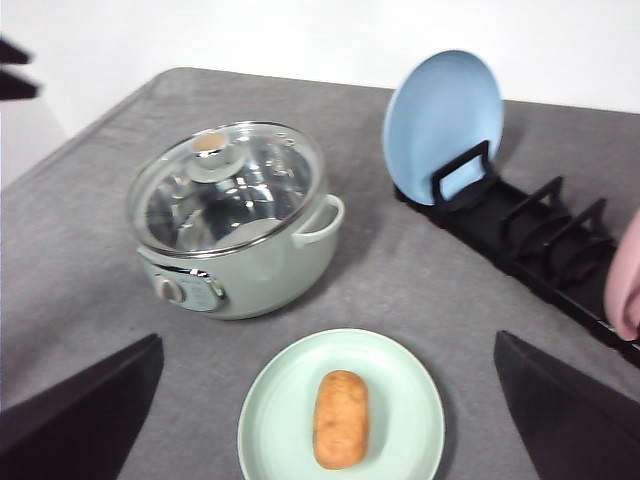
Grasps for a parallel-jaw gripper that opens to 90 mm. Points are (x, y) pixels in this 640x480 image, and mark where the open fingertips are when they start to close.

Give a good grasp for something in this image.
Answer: [[514, 201], [547, 224]]

